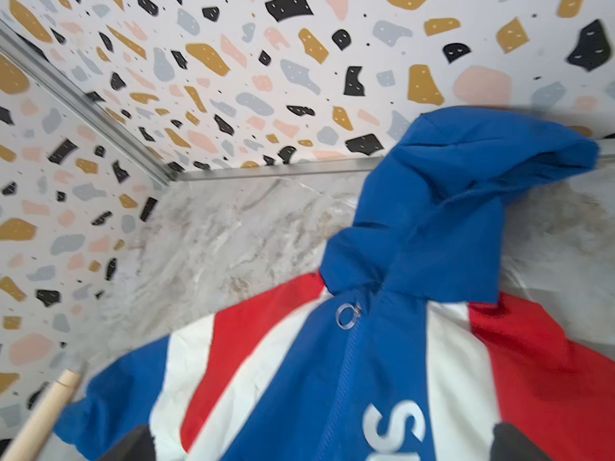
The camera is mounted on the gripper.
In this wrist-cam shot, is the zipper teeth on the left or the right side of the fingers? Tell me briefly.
The zipper teeth? right.
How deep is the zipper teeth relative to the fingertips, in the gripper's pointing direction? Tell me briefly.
14.2 cm ahead.
